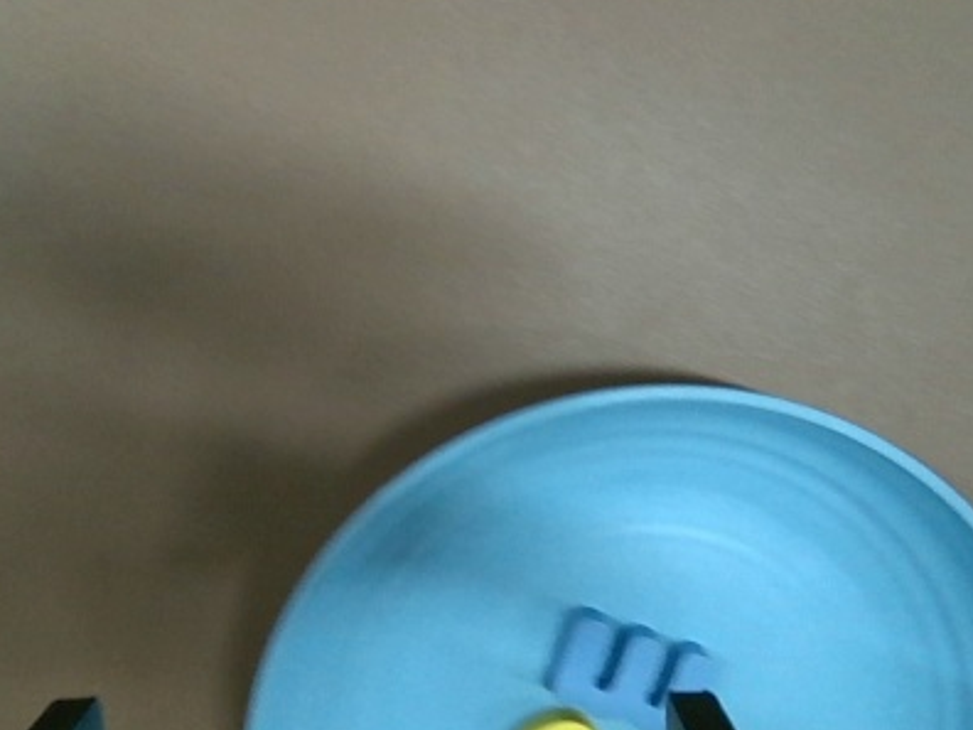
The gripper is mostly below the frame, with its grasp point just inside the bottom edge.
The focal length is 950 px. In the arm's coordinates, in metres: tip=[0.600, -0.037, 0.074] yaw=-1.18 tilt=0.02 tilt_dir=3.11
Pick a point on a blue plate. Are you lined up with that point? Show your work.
Blue plate: at (839, 581)
Going straight down, the gripper lands at: (404, 572)
Gap right in the image ≈ 0.108 m
Gap up in the image ≈ -0.006 m
Image right, in the arm's axes = (cos(yaw), sin(yaw)) = (cos(-1.18), sin(-1.18)) = (0.381, -0.925)
Image up, in the arm's axes = (-sin(yaw), cos(yaw)) = (0.925, 0.381)
Move = gap right × image right + gap up × image up = 0.108 × (0.381, -0.925) + (-0.006) × (0.925, 0.381) = (0.036, -0.102) m
New position = tip + move = (0.600, -0.037) + (0.036, -0.102) = (0.636, -0.139) m
Distance to move = √(0.036² + (-0.102)²) = 0.108 m
Lined up (within 0.02 m)? 0.108 ≥ 0.02, so no
